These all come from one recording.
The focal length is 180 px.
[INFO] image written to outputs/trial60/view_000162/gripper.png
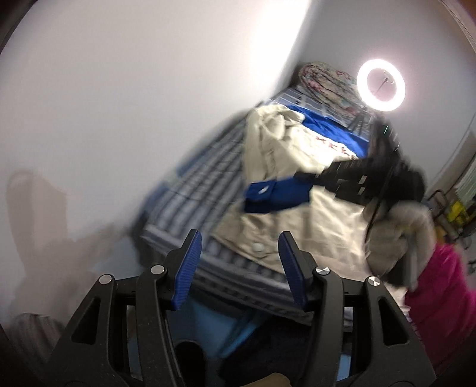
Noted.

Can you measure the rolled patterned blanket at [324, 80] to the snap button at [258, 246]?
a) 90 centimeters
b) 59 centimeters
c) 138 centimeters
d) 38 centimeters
c
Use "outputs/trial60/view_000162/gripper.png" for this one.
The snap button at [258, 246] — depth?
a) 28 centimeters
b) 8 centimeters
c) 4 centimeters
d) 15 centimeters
a
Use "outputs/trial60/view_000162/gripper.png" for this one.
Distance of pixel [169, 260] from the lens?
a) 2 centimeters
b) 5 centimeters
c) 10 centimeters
c
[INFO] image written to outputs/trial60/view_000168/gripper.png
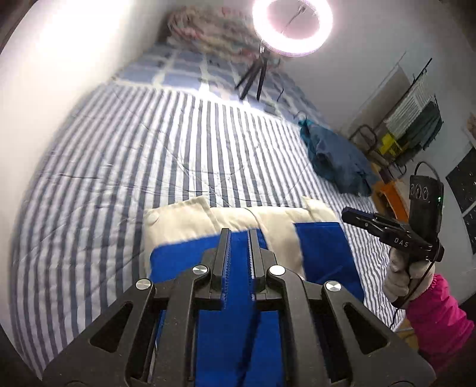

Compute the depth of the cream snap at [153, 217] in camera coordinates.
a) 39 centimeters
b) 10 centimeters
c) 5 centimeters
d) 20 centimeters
d
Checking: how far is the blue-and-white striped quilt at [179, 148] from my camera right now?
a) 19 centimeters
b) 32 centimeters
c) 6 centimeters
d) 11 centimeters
b
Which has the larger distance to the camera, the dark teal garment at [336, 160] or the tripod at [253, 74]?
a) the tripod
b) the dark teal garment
a
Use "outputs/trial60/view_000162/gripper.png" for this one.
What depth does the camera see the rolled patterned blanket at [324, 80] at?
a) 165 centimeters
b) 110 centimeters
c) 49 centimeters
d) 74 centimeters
b
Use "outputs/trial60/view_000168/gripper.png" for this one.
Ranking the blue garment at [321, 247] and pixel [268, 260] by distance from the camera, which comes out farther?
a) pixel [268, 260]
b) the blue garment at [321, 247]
b
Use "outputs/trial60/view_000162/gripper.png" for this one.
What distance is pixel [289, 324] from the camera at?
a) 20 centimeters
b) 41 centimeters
b
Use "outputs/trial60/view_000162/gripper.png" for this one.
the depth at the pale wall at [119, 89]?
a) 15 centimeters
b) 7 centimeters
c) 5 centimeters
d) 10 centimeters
a
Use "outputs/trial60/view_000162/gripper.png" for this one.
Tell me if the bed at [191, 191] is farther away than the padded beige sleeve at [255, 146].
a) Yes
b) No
b
